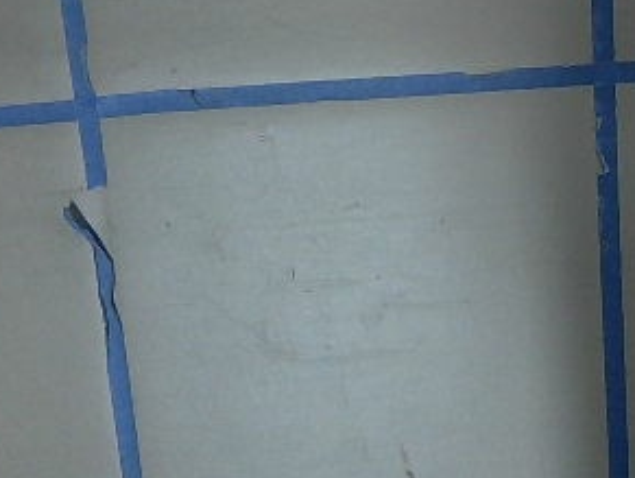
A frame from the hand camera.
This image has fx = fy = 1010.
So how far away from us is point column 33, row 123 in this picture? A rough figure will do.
50 cm or so.
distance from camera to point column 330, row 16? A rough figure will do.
46 cm or so.
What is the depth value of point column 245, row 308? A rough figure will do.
Around 51 cm.
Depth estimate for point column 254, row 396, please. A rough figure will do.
It's 52 cm away.
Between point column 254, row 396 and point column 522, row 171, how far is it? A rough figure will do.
I'd say 17 cm.
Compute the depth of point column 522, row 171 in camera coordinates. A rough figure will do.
Its depth is about 47 cm.
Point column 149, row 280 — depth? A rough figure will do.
51 cm.
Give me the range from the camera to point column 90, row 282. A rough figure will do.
51 cm, roughly.
